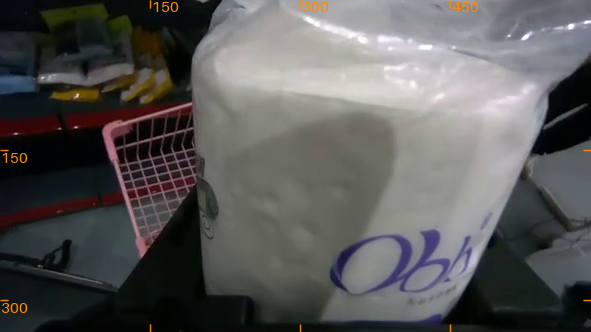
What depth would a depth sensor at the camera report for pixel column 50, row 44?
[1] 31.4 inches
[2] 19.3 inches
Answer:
[1]
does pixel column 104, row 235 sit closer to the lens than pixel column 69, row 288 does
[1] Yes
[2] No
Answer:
[2]
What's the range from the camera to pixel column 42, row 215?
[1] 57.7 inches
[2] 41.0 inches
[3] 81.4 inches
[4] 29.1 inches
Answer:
[2]
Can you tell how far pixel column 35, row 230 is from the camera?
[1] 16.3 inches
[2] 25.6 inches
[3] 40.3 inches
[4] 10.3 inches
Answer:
[3]
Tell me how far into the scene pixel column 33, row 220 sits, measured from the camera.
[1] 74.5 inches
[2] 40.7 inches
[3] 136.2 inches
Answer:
[2]
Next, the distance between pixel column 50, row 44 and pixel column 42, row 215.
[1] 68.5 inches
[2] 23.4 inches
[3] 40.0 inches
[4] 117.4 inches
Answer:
[2]
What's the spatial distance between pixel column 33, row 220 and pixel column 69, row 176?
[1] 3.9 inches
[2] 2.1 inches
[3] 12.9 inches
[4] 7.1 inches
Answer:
[4]
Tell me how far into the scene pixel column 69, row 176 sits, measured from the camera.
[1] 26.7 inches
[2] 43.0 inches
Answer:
[2]
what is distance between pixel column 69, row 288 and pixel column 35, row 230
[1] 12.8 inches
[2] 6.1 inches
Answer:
[1]
